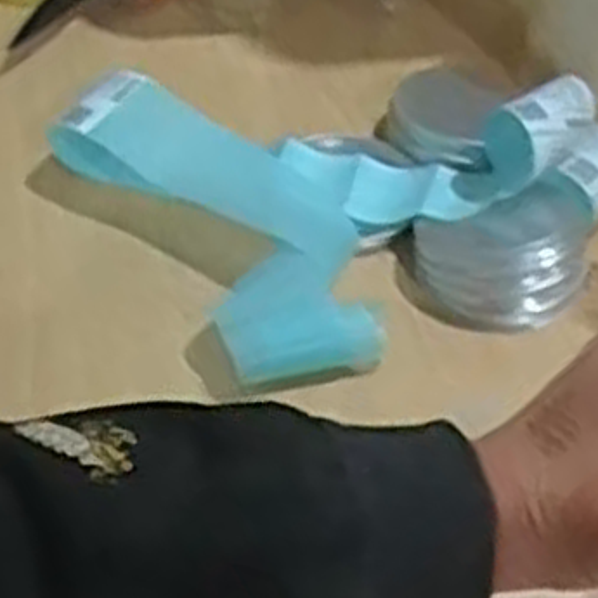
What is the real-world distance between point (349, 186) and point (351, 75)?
152 mm

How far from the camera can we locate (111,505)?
34.2 cm

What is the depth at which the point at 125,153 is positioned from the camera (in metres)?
0.821

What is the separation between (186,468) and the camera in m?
0.349

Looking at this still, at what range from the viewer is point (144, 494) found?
34.5 cm

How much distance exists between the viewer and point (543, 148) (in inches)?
30.75

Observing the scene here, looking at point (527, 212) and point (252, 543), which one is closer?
point (252, 543)

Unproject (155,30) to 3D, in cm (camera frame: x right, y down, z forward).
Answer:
(-10.5, -19.7, 97.6)

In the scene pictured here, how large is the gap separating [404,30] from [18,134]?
1.017 ft

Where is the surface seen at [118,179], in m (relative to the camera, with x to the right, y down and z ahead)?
(-0.119, -0.079, 0.885)

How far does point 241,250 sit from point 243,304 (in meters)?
0.092

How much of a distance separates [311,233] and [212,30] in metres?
0.235

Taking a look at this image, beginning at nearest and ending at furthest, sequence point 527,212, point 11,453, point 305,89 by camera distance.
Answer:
point 11,453 < point 527,212 < point 305,89

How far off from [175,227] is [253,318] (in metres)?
0.124

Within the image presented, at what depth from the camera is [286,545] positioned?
35.0cm

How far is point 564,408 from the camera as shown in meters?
0.372

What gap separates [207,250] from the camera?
0.837 meters

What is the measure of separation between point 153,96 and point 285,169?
0.092 meters

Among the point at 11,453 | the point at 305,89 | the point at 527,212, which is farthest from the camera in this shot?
the point at 305,89

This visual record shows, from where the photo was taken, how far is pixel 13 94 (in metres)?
0.927

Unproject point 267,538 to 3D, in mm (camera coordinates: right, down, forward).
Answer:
(-8, 62, 350)

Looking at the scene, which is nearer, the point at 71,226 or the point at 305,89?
the point at 71,226
